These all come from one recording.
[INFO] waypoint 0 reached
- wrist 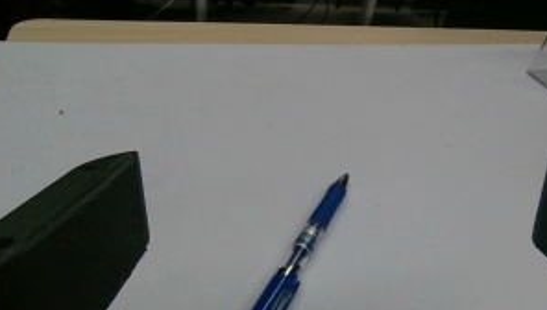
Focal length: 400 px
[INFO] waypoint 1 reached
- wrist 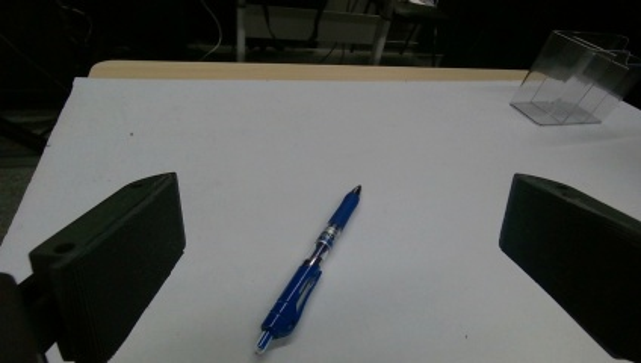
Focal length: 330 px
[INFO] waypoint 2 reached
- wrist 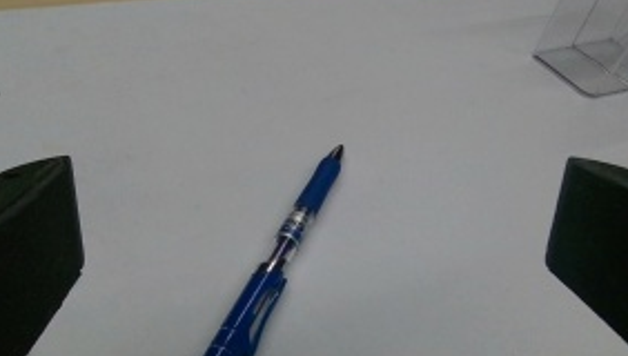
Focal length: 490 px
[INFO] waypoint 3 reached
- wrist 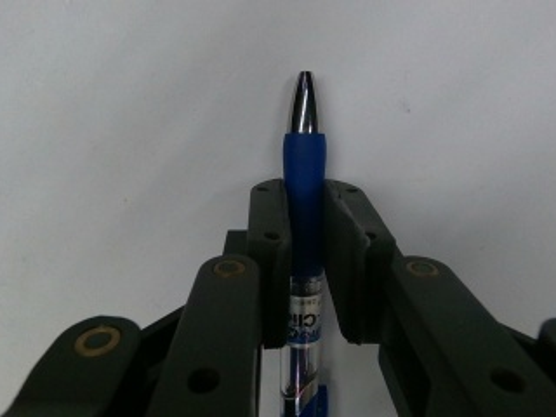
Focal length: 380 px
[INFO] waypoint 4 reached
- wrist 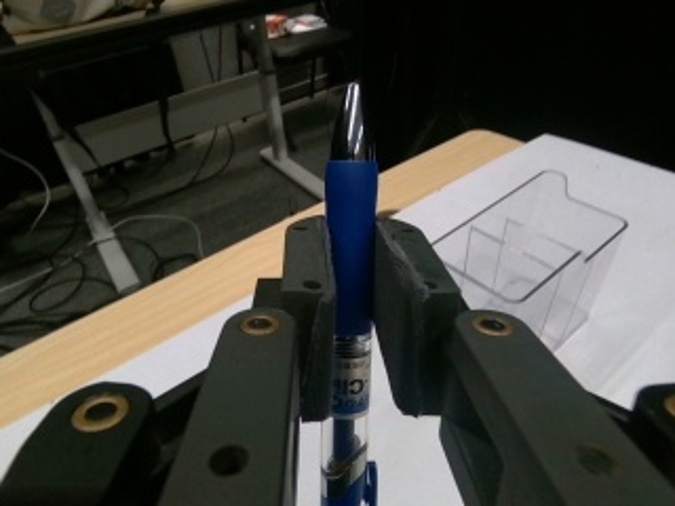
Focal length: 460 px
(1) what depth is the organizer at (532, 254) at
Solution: Roughly 33.9cm.
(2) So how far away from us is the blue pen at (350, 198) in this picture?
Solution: It's roughly 10.2cm from the lens.
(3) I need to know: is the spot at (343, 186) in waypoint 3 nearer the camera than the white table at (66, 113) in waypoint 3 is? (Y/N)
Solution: Y
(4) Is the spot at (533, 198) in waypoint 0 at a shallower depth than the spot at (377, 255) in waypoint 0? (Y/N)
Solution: N
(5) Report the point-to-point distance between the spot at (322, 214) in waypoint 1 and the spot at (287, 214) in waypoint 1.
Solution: About 2.7cm.
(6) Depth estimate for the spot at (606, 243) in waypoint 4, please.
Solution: Around 28.2cm.
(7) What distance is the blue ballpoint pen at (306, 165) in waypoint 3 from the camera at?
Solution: The camera is 8.8cm from the blue ballpoint pen at (306, 165) in waypoint 3.
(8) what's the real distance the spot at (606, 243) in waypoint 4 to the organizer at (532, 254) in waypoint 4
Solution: Roughly 6.1cm in a straight line.
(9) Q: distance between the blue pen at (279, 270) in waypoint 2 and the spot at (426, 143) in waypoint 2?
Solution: About 13.1cm, straight-line.
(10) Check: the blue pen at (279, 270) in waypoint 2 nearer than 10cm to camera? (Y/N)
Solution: N
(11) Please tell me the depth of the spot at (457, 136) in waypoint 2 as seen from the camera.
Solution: Looks like 29.7cm.
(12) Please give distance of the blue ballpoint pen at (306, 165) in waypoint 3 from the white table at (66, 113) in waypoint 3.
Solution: The distance is about 8.2cm.
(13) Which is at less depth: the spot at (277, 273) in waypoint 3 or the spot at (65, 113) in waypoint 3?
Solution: The spot at (277, 273) in waypoint 3.
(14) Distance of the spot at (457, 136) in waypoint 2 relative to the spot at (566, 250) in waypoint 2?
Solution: It comes to 20.7cm.
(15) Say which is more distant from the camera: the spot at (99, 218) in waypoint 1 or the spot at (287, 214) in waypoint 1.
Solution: My answer is the spot at (287, 214) in waypoint 1.
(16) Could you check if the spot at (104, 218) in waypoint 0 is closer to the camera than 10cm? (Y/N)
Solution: Y
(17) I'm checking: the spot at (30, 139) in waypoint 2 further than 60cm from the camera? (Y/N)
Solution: N
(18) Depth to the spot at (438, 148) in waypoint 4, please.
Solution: 61.8cm from the camera.
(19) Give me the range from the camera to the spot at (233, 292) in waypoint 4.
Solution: The spot at (233, 292) in waypoint 4 sits about 42.6cm away.
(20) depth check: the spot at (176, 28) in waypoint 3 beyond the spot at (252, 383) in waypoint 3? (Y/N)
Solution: Y
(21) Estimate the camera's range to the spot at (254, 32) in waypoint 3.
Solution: The depth is 10.5cm.
